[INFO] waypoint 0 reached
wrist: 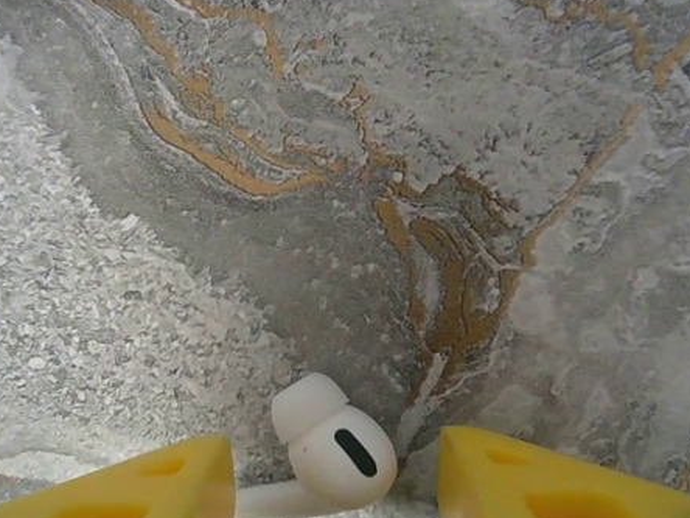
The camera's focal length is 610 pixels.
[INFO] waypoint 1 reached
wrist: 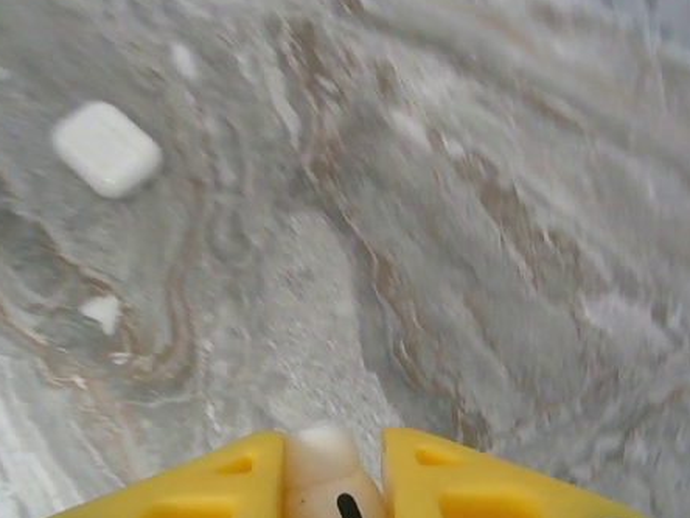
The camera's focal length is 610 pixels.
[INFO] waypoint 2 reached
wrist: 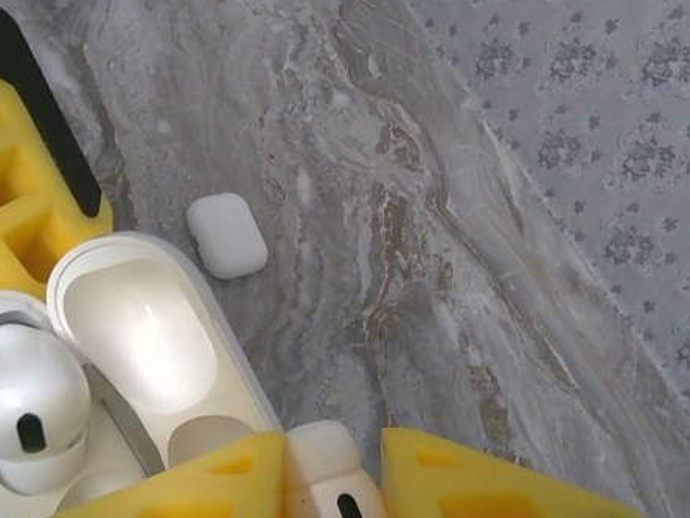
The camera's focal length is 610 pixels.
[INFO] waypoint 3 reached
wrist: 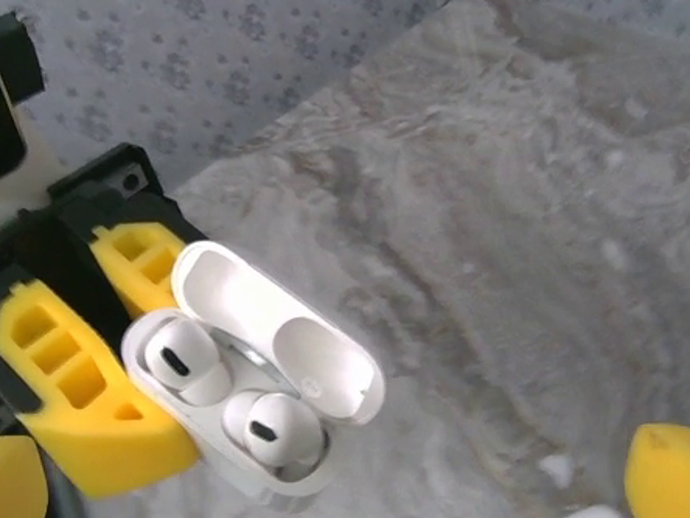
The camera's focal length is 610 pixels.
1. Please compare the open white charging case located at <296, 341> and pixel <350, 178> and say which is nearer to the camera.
open white charging case located at <296, 341>
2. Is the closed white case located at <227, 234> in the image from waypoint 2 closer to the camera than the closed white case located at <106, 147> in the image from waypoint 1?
No.
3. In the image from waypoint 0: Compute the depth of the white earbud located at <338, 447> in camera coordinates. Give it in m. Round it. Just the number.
0.09
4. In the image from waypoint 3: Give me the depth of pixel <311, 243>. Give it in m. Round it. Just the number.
0.60
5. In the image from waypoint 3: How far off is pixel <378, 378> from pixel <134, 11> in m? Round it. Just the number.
0.66
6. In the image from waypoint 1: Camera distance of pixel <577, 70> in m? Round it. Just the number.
0.44
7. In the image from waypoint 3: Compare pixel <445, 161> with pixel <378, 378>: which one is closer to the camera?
pixel <378, 378>
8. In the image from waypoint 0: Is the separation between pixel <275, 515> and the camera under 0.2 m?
Yes.
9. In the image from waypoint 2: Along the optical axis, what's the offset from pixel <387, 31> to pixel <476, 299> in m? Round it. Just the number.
-0.11
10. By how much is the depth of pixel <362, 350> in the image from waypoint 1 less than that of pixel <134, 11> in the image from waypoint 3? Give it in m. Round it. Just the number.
0.34
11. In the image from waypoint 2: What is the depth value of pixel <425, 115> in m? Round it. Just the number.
0.59
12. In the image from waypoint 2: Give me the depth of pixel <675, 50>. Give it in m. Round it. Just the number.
0.51
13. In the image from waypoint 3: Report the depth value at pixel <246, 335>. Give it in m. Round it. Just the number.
0.14
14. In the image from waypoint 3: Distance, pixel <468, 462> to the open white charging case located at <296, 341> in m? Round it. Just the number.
0.32
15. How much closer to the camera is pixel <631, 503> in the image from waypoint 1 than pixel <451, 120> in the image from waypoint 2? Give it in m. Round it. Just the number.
0.29
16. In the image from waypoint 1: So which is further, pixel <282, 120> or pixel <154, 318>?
pixel <282, 120>
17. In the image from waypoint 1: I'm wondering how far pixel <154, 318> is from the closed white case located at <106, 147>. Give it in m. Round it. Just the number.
0.10
